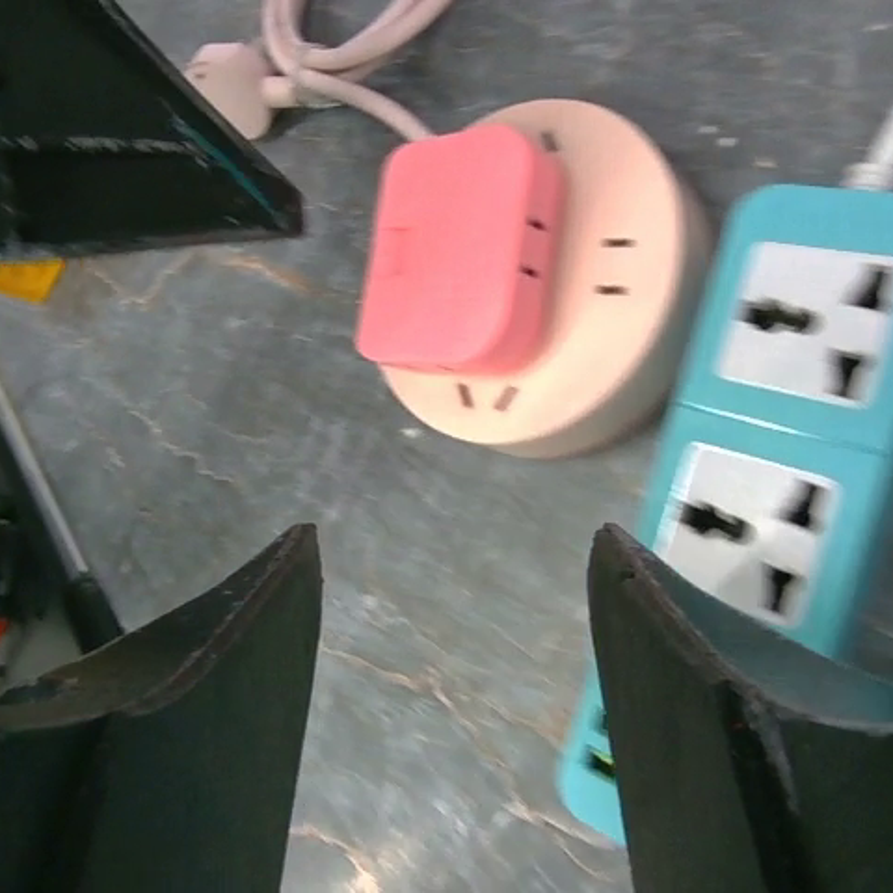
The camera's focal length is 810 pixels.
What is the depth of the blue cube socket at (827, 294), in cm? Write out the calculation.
Real size ≈ 5.5 cm
Endpoints: (795, 430), (853, 190)
Size in pixels = sqrt((853 - 795)^2 + (430 - 190)^2) = 247 px
Depth = focal length * real size / size in pixels = 810 * 5.5 / 247 = 18.0 cm
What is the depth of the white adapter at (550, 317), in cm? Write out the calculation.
Real size ≈ 9.3 cm
Endpoints: (498, 449), (629, 121)
Size in pixels = sqrt((629 - 498)^2 + (449 - 121)^2) = 353 px
Depth = focal length * real size / size in pixels = 810 * 9.3 / 353 = 21.3 cm
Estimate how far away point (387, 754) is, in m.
0.261
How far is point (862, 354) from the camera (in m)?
0.171
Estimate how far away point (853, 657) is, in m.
0.191
